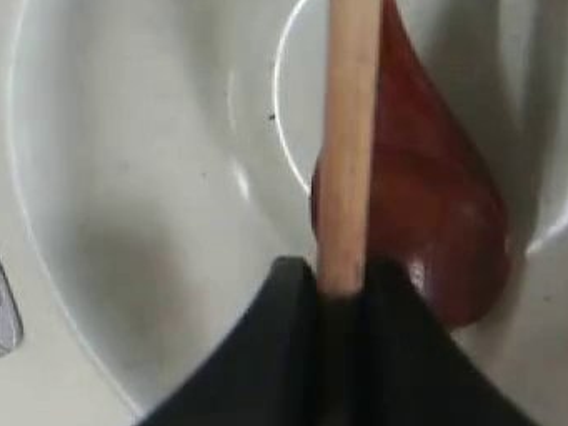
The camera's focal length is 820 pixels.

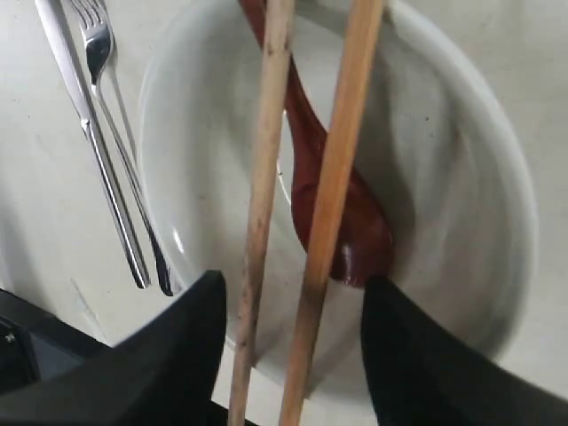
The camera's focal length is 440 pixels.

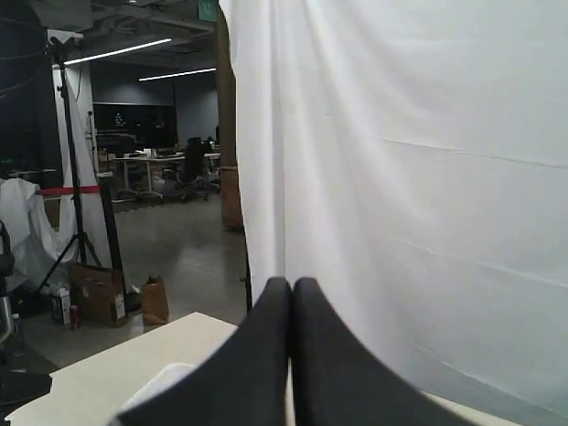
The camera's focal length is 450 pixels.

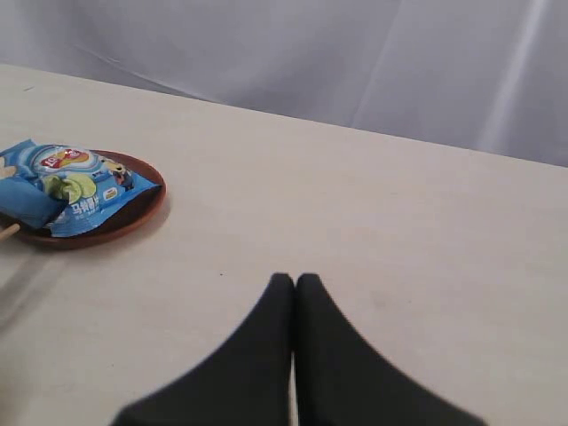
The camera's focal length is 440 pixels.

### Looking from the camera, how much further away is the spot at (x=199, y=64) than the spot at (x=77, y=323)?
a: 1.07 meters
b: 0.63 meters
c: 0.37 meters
b

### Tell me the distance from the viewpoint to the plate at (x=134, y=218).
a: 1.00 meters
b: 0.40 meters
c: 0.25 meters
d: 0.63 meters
b

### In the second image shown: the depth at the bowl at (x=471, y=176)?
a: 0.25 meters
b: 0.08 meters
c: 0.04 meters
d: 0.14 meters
d

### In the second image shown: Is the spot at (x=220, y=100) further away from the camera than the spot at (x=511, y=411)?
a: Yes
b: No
a

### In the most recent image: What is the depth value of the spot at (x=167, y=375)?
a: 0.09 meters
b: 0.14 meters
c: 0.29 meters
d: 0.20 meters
c

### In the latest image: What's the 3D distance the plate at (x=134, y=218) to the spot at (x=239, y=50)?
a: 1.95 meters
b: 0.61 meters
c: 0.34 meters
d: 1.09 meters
b

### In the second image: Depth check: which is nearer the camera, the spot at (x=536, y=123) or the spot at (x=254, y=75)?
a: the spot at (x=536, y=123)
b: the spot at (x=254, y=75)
a

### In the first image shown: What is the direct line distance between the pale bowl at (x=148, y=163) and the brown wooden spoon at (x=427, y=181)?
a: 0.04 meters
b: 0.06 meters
b

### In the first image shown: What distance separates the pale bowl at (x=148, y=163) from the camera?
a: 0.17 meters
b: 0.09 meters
a

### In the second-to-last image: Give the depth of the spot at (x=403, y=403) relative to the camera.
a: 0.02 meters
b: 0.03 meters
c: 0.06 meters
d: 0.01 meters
c

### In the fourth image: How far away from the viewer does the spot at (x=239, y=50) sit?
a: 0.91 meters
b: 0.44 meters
a

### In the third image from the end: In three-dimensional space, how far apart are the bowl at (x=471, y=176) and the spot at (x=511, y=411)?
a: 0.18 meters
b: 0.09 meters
b

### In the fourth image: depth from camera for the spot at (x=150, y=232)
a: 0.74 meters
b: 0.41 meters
b

